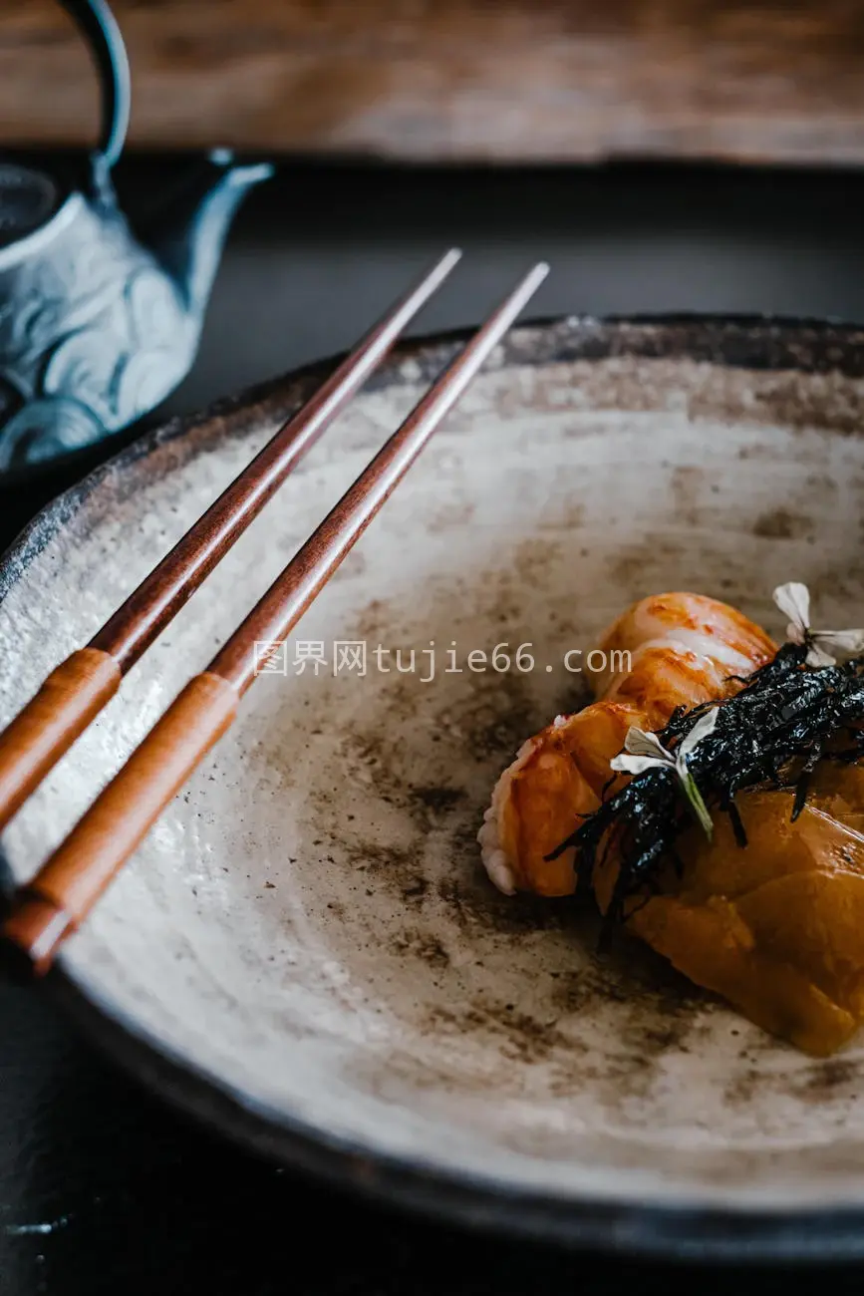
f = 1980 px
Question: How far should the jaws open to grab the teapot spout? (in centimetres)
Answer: About 1.9 centimetres

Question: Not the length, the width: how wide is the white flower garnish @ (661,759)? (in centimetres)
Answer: About 1.8 centimetres

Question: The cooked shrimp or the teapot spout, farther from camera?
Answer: The teapot spout

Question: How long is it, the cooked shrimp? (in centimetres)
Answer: About 7.1 centimetres

